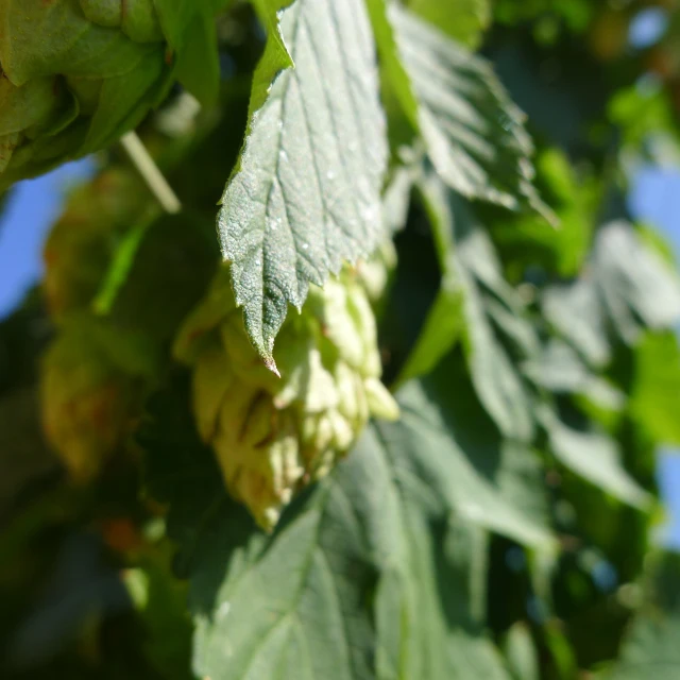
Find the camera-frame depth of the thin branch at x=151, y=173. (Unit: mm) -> 215 millimeters or so.
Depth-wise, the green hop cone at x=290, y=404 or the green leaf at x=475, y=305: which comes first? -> Looks like the green hop cone.
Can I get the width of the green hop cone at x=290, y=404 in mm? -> My estimate is 29 millimeters.
